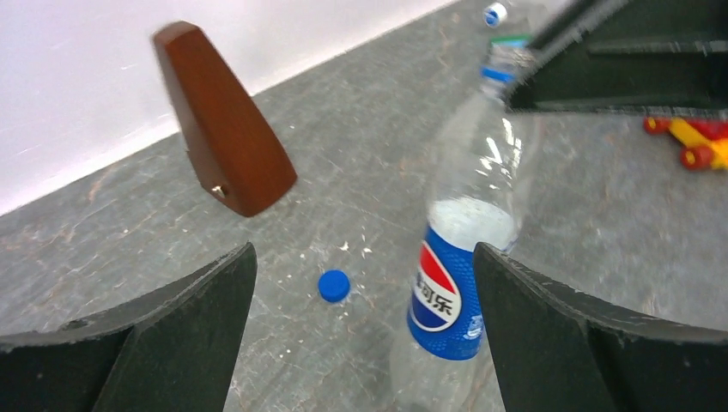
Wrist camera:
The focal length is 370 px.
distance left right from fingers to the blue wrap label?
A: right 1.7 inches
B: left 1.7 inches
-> A
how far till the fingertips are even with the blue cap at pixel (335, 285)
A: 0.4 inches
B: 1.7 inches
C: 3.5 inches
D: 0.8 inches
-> C
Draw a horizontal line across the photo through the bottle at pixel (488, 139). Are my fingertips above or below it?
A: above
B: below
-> B
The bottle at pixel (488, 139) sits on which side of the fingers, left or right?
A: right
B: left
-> A
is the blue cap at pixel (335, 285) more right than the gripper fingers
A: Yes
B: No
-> B
